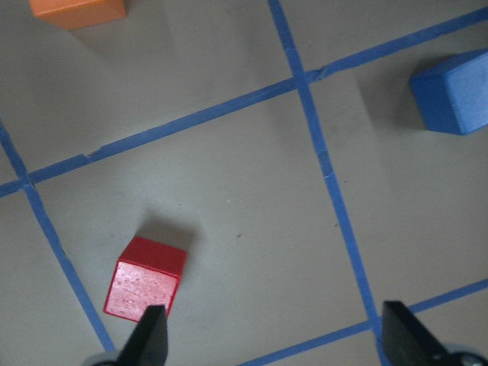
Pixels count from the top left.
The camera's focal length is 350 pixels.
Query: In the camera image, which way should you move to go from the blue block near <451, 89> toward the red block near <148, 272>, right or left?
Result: left
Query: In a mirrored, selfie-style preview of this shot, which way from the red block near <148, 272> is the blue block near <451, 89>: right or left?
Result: left
